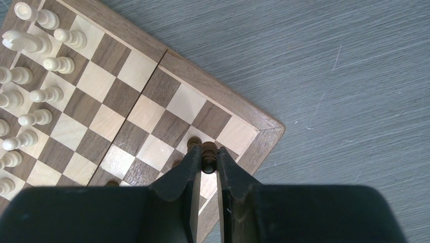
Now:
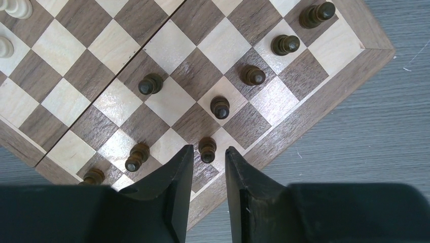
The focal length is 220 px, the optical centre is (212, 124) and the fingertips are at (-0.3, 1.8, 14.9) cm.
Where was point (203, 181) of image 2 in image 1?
out of view
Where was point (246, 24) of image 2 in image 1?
[165, 135]
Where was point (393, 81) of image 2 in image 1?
[302, 139]
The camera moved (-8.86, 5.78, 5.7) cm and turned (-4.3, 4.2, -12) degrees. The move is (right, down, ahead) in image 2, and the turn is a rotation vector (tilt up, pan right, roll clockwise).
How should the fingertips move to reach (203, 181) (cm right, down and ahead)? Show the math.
Same point in image 1: out of view, so can't triangulate
Depth by eye ~ 19.9 cm
Right of the camera = (x - centre x) * depth / focal length = (203 - 212) * 19.9 / 220 = -0.8 cm
Down from the camera = (y - centre y) * depth / focal length = (181 - 124) * 19.9 / 220 = 5.2 cm
From the fingertips = (right, down, depth) - fingertips = (-0.8, 5.2, 19.9) - (-0.3, 1.8, 14.9) = (-0.5, 3.4, 5.0) cm
Would closing now pinch that exact spot? no
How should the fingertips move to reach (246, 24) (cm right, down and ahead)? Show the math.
Same point in image 1: (165, 135)
Lens distortion: small
With the camera's turn undone = (165, 135) rotated by (4.3, -4.2, 12) degrees = (148, 107)
Shift in x = 148 - 246 = -98 px
Pixels from centre = 148 - 212 = -64 px
Depth = (focal length * move right - pixels from centre * move ahead) / shift = (220 * (-8.86) - (-64) * 5.7) / (-98) = (-1949.2 - (-364.8)) / (-98) = -1584.4 / (-98) = 16.2 cm
Right of the camera = (x - centre x) * depth / focal length = (246 - 212) * 16.2 / 220 = 2.5 cm
Down from the camera = (y - centre y) * depth / focal length = (24 - 124) * 16.2 / 220 = -7.4 cm
From the fingertips = (right, down, depth) - fingertips = (2.5, -7.4, 16.2) - (-0.3, 1.8, 14.9) = (2.8, -9.2, 1.3) cm
Would closing now pinch that exact spot? no
